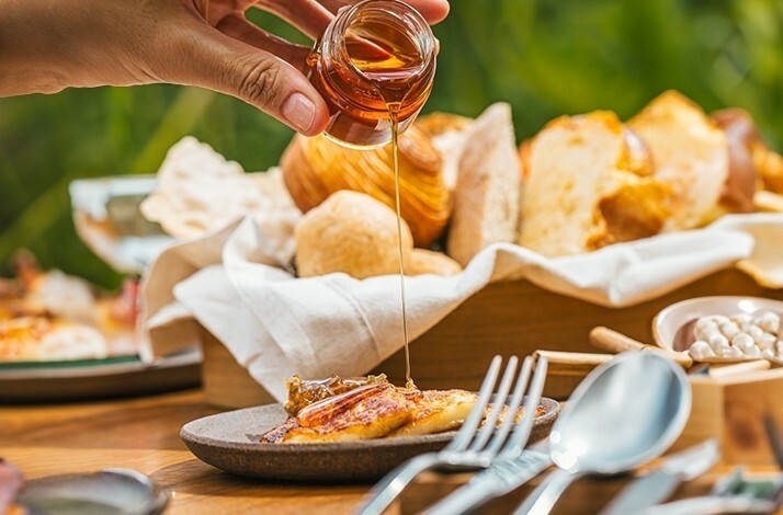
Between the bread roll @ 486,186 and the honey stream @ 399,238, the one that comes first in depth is the honey stream.
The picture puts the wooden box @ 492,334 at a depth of 95.5 cm.
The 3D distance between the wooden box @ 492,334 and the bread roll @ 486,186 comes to 10.0 cm.
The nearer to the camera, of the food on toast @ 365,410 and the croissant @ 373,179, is the food on toast.
